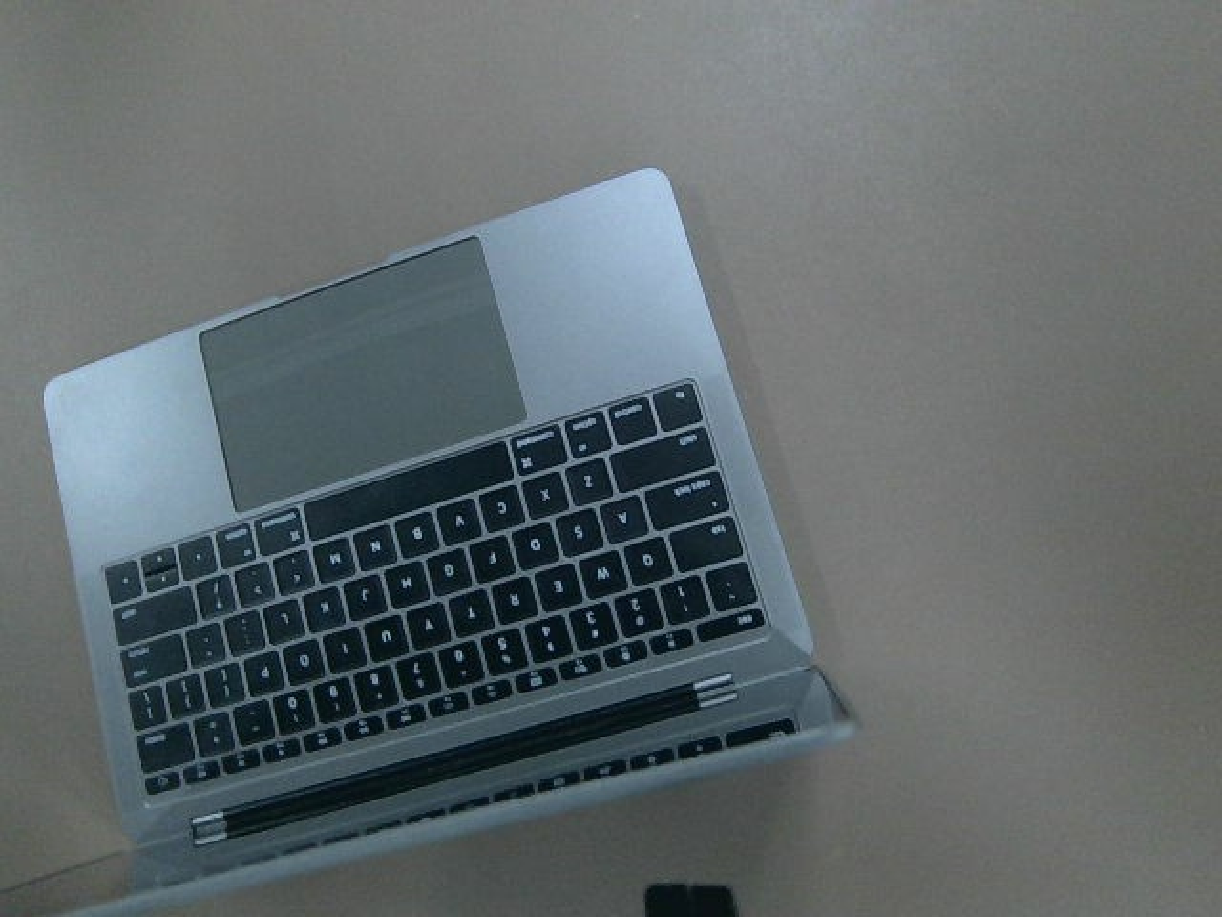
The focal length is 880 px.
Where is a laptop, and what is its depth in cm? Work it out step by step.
Position in the image: (430, 568)
Endpoints: (93, 670), (750, 451)
Size in the image = √((750 − 93)² + (670 − 451)²) = 693 px
True size ≈ 30.3 cm
Depth = focal length × true size ÷ size in the image = 880 × 30.3 ÷ 693 = 38.5 cm
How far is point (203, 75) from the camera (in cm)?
42.3
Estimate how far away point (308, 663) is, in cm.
37.1
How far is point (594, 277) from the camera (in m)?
0.37
